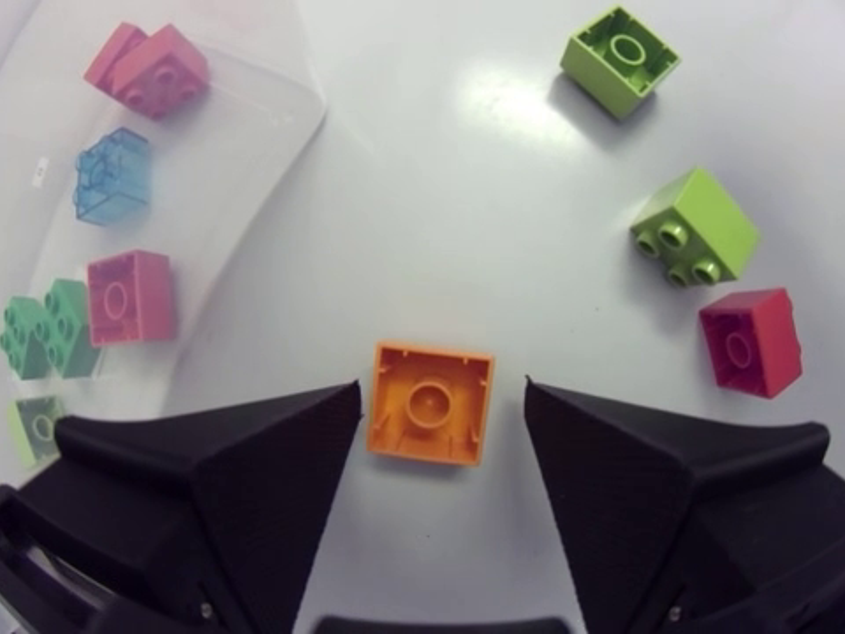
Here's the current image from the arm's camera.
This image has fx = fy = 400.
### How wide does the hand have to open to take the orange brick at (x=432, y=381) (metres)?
I'd say 0.032 m.

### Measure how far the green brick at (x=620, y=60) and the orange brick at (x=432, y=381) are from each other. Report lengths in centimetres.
About 12.1 cm.

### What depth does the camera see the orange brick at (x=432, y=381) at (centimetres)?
10.7 cm or so.

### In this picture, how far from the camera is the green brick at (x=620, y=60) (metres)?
Roughly 0.110 m.

